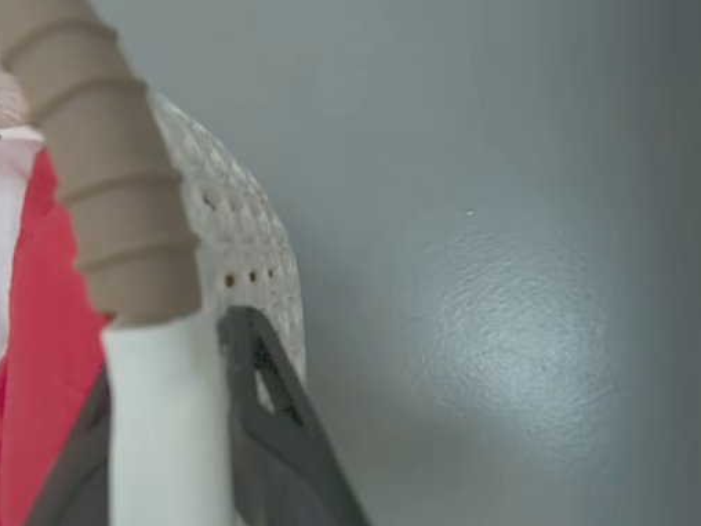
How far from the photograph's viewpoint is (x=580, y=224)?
211 millimetres

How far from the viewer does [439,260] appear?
21.3 centimetres

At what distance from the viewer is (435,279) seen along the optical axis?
21.3 cm

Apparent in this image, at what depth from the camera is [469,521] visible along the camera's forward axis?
0.693 ft

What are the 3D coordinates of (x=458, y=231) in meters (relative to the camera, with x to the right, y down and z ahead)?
(0.030, -0.009, 0.213)

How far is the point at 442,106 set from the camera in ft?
0.702

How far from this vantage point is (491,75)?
0.701 ft

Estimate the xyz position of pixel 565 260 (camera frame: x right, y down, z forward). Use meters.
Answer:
(0.058, -0.001, 0.211)

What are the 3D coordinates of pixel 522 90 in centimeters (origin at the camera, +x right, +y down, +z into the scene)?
(4.8, -5.0, 21.3)

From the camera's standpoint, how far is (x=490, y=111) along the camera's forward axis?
0.213 m

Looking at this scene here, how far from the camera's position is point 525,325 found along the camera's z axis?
8.32 inches

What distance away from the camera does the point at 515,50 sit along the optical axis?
0.214 m
